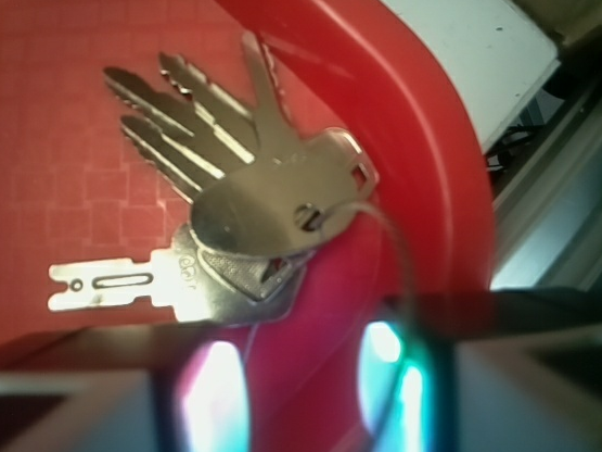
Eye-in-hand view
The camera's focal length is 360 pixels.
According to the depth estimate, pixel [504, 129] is 89 millimeters from the camera.
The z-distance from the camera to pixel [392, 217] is 79 millimeters.
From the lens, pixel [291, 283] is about 76 millimeters away.
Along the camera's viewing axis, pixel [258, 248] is 73 millimeters out.
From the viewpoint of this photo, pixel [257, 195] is 74 millimeters away.
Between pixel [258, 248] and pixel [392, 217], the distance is 30 millimeters.
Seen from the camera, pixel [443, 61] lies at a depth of 88 millimeters.
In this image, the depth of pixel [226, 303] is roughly 74 millimeters.
